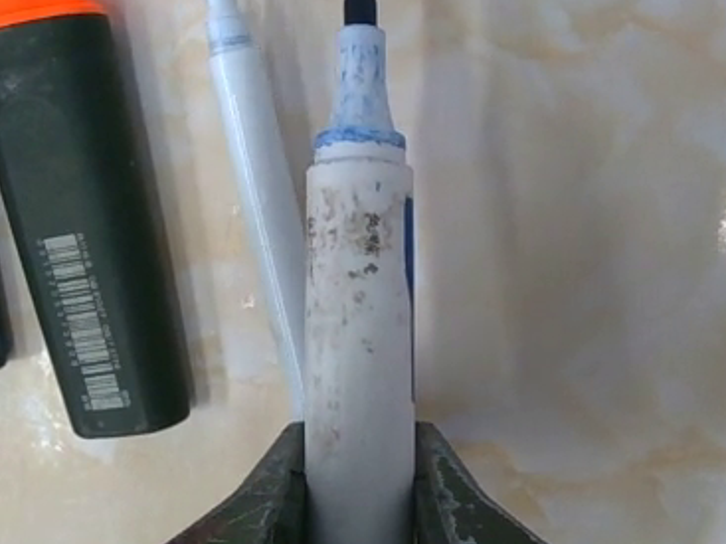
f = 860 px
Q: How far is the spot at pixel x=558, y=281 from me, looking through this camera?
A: I'd say 0.142 metres.
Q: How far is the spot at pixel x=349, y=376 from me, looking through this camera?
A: I'd say 0.109 metres.
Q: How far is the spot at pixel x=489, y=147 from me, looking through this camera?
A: I'd say 0.142 metres.
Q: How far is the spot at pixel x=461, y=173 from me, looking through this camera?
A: I'd say 0.143 metres.
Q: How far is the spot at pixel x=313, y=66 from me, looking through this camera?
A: I'd say 0.148 metres.
